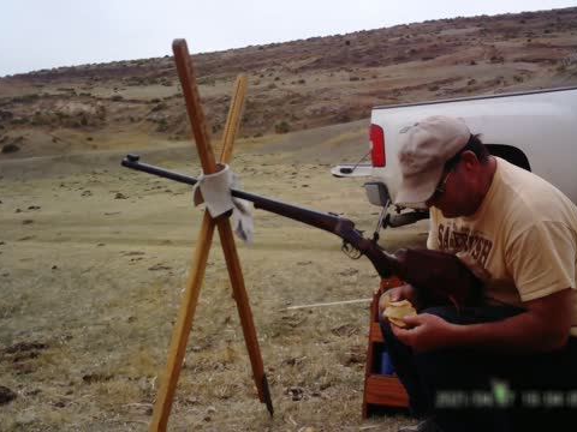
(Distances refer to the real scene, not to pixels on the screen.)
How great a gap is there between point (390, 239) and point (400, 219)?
3.89 feet

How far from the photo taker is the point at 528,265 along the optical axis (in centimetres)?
231

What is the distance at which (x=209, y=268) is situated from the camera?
646cm

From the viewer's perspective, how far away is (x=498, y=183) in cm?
247

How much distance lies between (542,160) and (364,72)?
31.5 metres

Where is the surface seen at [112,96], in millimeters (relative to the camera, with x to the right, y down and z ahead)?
(-9723, -6606, 37195)

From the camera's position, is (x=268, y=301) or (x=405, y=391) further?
(x=268, y=301)

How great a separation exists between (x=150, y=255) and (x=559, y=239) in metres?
5.52

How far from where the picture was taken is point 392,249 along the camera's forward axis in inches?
277

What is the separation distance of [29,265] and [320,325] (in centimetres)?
371

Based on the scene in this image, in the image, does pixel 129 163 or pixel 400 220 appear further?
pixel 400 220

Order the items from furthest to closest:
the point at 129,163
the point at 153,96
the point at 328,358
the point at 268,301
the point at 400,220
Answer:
1. the point at 153,96
2. the point at 400,220
3. the point at 268,301
4. the point at 328,358
5. the point at 129,163

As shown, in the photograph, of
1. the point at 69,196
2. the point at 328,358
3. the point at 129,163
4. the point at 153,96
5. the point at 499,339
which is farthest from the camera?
the point at 153,96

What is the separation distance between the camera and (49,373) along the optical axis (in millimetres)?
4259

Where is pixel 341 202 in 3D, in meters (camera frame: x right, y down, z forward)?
(0.78, -0.20, 10.03)

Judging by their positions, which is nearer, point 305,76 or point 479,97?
point 479,97

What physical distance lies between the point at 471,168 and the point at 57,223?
850 cm

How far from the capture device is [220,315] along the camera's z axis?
16.8 ft

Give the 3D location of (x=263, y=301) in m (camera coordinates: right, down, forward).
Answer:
(-0.19, 0.68, 5.35)

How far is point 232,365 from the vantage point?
4267 millimetres

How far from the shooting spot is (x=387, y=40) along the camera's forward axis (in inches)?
1922

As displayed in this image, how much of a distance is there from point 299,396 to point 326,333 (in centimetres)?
89

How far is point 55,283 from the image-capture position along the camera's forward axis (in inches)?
245
